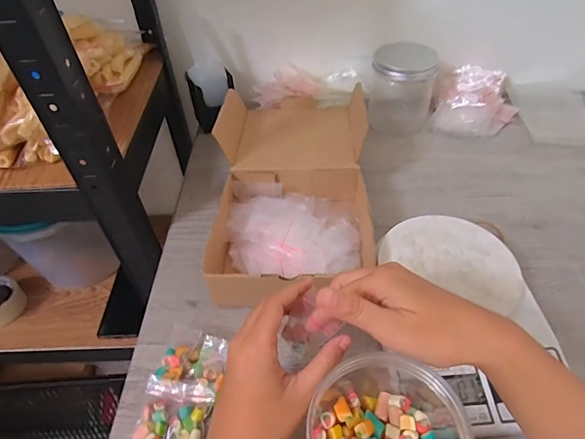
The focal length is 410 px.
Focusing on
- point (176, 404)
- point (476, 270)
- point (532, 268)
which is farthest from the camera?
point (532, 268)

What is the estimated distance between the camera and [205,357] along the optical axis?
378 mm

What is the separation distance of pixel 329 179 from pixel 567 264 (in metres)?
0.278

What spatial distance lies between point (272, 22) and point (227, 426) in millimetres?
572

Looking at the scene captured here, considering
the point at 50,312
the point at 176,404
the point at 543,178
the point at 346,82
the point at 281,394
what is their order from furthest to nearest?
the point at 50,312 → the point at 346,82 → the point at 543,178 → the point at 176,404 → the point at 281,394

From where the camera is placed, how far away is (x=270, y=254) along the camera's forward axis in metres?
0.443

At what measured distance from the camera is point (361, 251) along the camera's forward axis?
17.86 inches

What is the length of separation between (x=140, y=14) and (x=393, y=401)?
60.7cm

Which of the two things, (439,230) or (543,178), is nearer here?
(439,230)

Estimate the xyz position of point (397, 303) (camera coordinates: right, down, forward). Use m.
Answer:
(0.066, 0.053, 0.258)

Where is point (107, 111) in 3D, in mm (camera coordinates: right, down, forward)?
(-226, -131, 499)

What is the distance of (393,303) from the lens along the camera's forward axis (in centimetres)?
26.0

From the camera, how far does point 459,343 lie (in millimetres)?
244

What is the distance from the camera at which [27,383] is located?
99.2cm

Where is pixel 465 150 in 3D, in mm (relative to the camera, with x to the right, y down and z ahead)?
(250, -100, 594)

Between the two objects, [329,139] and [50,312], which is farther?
[50,312]

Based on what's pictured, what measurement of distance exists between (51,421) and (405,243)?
1.108 m

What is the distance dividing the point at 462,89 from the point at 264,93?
0.296 metres

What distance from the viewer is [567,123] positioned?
1.989 ft

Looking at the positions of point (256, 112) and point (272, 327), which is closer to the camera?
point (272, 327)

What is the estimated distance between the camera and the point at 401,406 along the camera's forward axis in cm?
28.3

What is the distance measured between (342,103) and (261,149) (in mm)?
156

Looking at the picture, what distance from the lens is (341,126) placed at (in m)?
0.568
